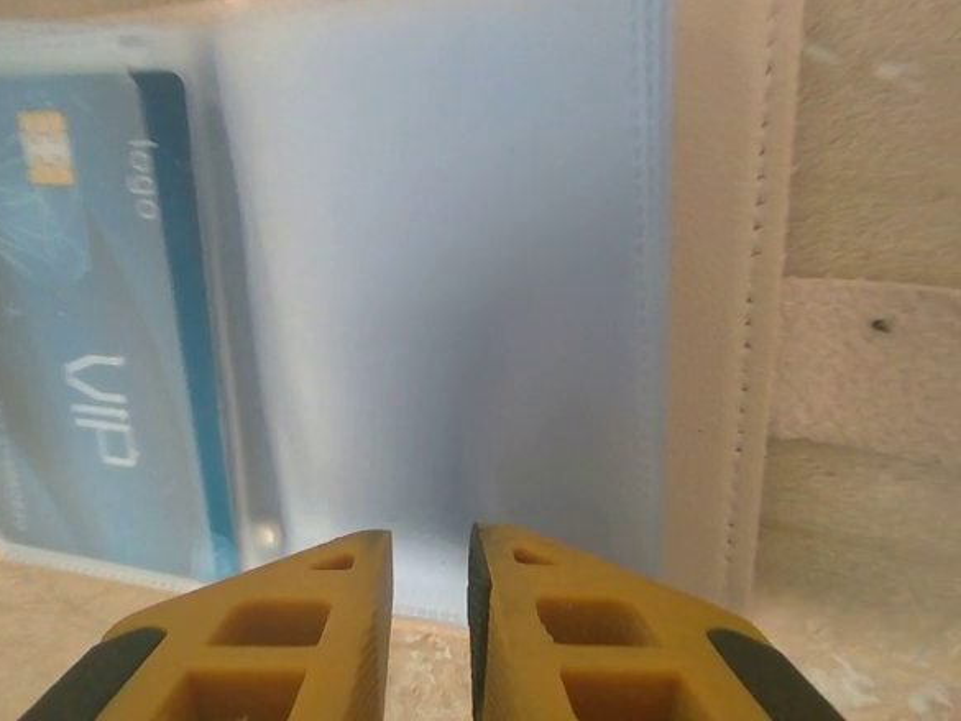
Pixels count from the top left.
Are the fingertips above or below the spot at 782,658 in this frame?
above
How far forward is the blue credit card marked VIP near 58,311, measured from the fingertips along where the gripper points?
roughly 0.027 metres
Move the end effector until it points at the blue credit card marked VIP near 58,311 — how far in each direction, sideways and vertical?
left by 0.063 metres / up by 0.026 metres
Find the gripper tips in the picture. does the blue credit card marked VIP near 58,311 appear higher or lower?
higher
